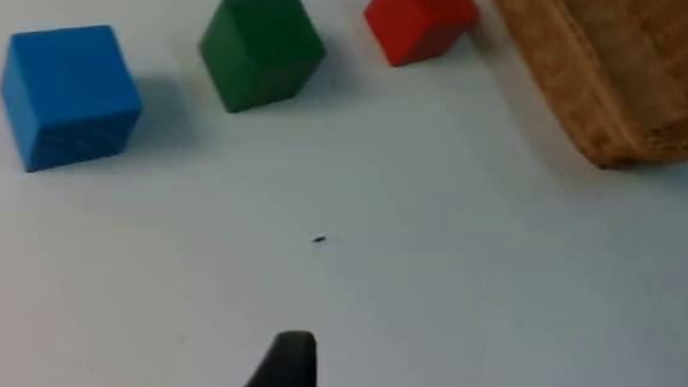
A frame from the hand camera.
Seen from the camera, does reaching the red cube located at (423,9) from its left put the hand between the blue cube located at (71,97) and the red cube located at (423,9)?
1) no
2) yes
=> 2)
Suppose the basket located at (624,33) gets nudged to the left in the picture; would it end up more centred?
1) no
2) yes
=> 2)
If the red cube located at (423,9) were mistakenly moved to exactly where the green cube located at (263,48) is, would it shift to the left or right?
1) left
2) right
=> 1)
